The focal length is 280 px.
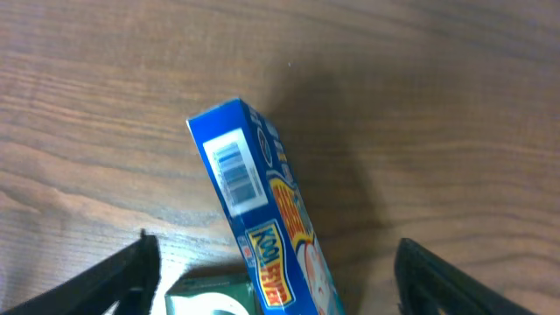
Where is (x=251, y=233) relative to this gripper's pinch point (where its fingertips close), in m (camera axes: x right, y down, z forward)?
(-0.010, -0.003, 0.022)

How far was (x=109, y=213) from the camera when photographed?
227 mm

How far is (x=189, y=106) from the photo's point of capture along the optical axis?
9.00 inches

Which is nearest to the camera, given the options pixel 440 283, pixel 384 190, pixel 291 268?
pixel 440 283

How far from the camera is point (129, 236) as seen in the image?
225mm

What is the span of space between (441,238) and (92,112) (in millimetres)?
294

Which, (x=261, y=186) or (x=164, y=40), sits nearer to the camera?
(x=261, y=186)

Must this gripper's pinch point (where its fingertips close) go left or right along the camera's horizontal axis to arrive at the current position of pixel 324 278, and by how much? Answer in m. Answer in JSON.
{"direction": "right", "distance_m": 0.029}

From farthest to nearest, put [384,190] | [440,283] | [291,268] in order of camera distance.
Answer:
[384,190] → [291,268] → [440,283]

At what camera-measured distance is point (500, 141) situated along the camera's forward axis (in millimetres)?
214

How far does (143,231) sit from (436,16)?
28.8cm

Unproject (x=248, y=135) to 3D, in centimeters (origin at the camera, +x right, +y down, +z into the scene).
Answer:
(-1.3, -0.9, 12.2)

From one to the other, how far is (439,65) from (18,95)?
345 millimetres

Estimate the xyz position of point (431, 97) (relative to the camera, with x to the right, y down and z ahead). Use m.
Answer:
(0.120, -0.046, 0.219)

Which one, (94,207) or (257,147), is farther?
(94,207)

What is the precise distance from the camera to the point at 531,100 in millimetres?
215

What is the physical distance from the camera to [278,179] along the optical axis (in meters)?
0.147

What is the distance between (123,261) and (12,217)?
0.237 m

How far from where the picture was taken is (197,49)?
23.1 centimetres

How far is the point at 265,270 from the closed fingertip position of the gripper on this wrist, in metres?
0.023

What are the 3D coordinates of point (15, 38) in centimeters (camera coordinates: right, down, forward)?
(-22.3, -10.1, 24.0)

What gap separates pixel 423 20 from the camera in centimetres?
22.2

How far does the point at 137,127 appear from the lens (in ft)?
0.754

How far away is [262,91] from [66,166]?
17.2cm

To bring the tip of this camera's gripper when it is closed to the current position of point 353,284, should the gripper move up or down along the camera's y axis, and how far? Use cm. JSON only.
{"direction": "down", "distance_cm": 6.2}

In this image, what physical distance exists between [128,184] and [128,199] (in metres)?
0.013

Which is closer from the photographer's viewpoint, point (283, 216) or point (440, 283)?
point (440, 283)
